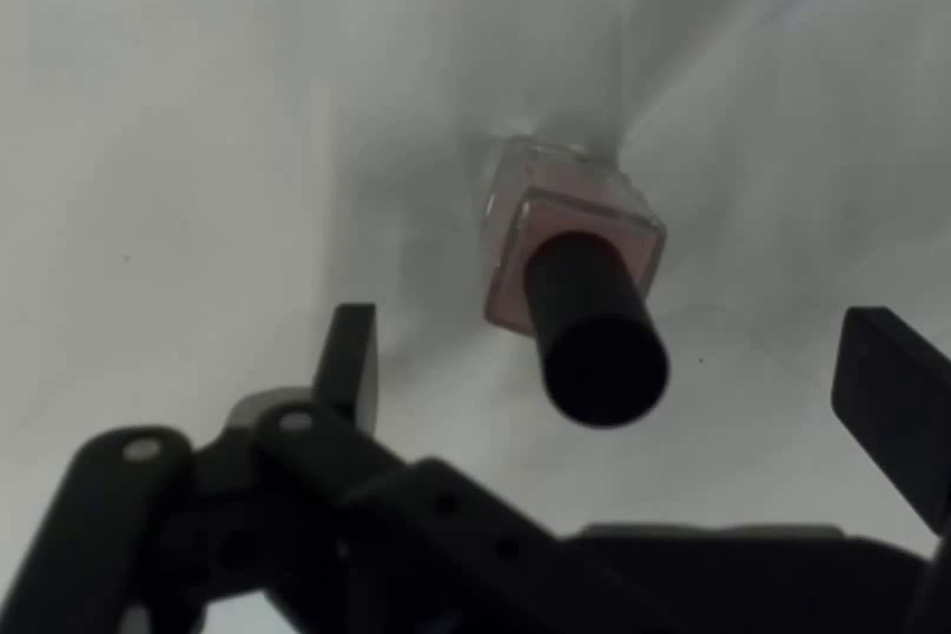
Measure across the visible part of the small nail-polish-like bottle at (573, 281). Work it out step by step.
Physical span ≈ 3.0 cm
Opposite edges: (485, 283), (651, 280)
Span in pixels = √((651 − 485)² + (283 − 280)²) = 166 px
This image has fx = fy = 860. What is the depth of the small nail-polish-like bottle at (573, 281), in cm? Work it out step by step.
Depth = focal length × physical span ÷ span in pixels = 860 × 3.0 ÷ 166 = 15.5 cm
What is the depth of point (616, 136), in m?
0.19
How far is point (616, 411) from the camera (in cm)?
11.9
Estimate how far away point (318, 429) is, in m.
0.11
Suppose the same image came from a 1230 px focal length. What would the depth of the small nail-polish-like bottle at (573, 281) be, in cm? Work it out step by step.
Depth = focal length × physical span ÷ span in pixels = 1230 × 3.0 ÷ 166 = 22.2 cm
